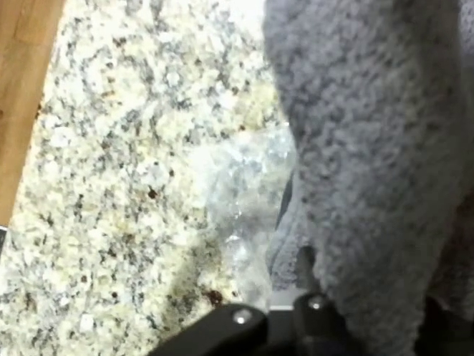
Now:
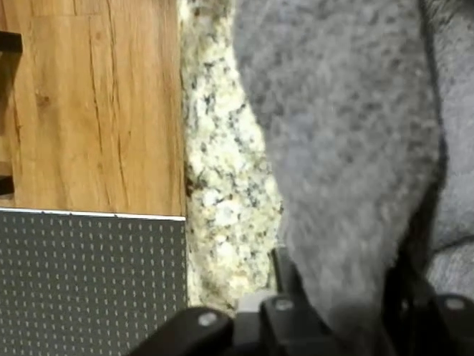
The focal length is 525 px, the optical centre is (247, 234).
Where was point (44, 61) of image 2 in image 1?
[10, 78]
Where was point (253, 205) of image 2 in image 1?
[83, 135]
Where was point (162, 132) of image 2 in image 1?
hidden
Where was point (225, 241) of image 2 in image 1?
[53, 159]
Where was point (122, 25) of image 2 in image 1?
hidden
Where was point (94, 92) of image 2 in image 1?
hidden
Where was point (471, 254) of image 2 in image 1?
moved
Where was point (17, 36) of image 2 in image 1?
out of view
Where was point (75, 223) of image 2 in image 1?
out of view
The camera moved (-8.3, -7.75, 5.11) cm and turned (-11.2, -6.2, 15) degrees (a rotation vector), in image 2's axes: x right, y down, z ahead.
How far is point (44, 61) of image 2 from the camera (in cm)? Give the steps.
Match in image 1: (10, 78)
Lens distortion: small
Without the rotation = (10, 78) rotated by (11.2, 6.2, -15) degrees = (16, 33)
Shift in x = 16 - 44 = -28 px
Pixels from centre = 16 - 247 = -231 px
Depth = (focal length · move right - pixels from centre · move ahead) / shift = (525 · (-8.3) - (-231) · 5.11) / (-28) = (-4357.5 - (-1180.41)) / (-28) = -3177.09 / (-28) = 113.5 cm
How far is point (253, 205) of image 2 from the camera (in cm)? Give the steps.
Match in image 1: (83, 135)
Lens distortion: small
Without the rotation = (83, 135) rotated by (11.2, 6.2, -15) degrees = (103, 70)
Shift in x = 103 - 253 = -150 px
Pixels from centre = 103 - 247 = -144 px
Depth = (focal length · move right - pixels from centre · move ahead) / shift = (525 · (-8.3) - (-144) · 5.11) / (-150) = (-4357.5 - (-735.84)) / (-150) = -3621.66 / (-150) = 24.1 cm
